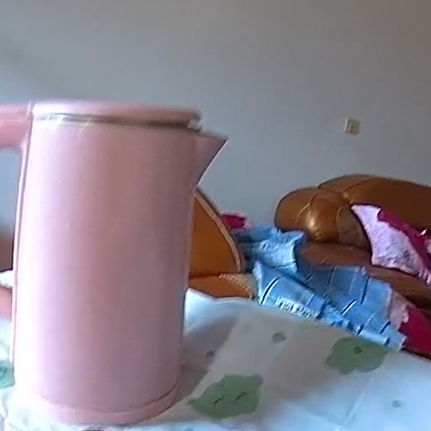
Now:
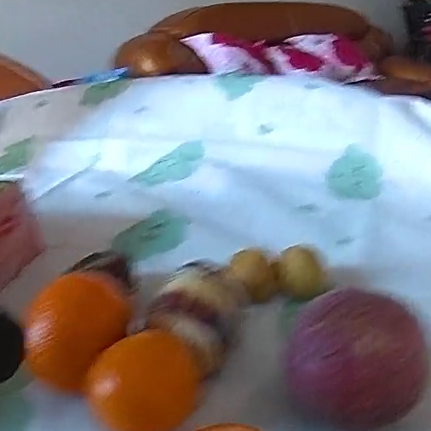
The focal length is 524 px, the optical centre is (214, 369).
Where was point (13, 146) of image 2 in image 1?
[237, 378]
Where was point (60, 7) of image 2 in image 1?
[243, 133]
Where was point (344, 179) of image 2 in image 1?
out of view
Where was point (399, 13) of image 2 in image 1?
out of view
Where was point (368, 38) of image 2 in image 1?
out of view
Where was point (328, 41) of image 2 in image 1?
out of view
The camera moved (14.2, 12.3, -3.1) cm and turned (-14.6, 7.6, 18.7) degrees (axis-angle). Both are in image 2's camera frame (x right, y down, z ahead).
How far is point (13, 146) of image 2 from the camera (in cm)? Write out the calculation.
In image 1: (237, 378)
Lens distortion: too large to triangulate
Depth by eye: about 45.9 cm
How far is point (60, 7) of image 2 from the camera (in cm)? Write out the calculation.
In image 1: (243, 133)
Lens distortion: too large to triangulate
Depth by eye: about 210.2 cm
